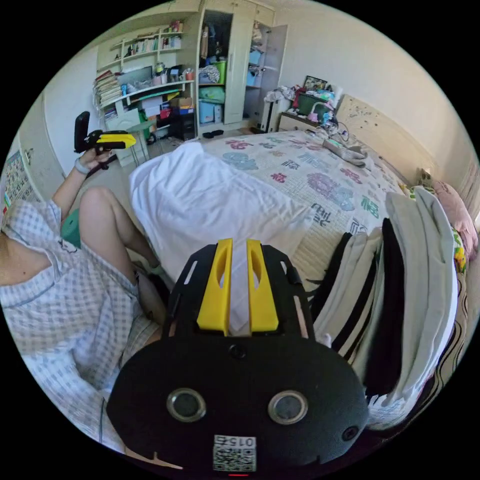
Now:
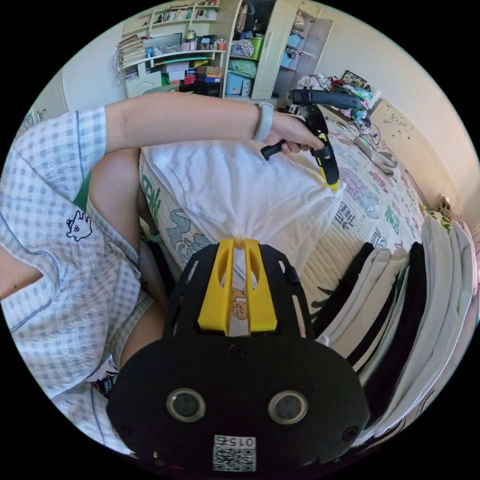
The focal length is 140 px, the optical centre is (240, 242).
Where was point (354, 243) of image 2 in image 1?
[333, 236]
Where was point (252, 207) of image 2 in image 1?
[238, 225]
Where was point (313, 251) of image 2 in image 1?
[297, 251]
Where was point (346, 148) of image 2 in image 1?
[315, 154]
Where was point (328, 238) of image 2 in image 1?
[308, 237]
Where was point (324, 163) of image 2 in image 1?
moved
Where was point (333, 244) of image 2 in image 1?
[314, 241]
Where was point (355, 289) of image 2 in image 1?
[339, 273]
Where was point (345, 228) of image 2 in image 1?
[323, 225]
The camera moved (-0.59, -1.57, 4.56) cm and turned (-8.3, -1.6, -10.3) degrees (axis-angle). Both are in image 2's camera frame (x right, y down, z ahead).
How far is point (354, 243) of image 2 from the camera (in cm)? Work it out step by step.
Same point in image 1: (333, 236)
Lens distortion: too large to triangulate
Estimated depth ~ 23.6 cm
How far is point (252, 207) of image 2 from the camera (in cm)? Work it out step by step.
Same point in image 1: (238, 225)
Lens distortion: small
Without the rotation = (238, 225) rotated by (8.3, 1.6, 10.3) degrees = (247, 204)
Shift in x = 247 - 252 = -5 px, too small to triangulate
Estimated depth ~ 23.1 cm
